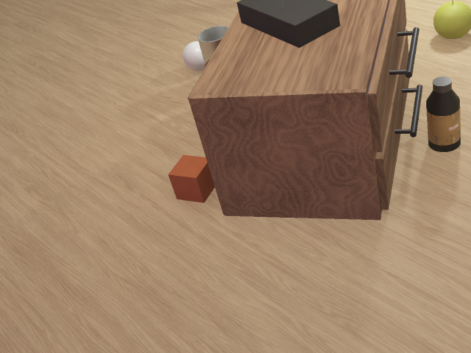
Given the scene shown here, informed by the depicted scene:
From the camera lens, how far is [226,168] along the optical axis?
42.75 inches

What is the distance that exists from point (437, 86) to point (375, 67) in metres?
0.17

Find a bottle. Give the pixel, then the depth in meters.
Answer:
(443,116), 1.119 meters

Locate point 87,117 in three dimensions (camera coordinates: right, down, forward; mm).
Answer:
(-332, -133, 1531)

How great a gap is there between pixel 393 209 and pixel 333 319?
0.23 metres

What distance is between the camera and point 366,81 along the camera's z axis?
94.9cm

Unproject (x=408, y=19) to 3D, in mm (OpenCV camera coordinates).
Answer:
(397, -361, 1566)

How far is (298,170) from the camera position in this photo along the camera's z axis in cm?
104.9

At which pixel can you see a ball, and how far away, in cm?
(193, 56), 154.6 cm

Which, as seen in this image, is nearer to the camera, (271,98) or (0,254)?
(271,98)

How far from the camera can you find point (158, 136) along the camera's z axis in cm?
140.3

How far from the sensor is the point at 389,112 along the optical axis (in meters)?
1.07

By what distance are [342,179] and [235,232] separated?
0.668 ft

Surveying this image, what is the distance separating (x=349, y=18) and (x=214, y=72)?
0.793 ft

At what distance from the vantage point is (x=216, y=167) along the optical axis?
3.578ft

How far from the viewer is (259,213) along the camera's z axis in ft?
3.71

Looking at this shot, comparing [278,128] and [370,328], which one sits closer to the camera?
[370,328]

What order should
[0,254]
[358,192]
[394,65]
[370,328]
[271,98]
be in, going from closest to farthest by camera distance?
[370,328] → [271,98] → [358,192] → [394,65] → [0,254]

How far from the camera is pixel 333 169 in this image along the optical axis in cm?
102.8
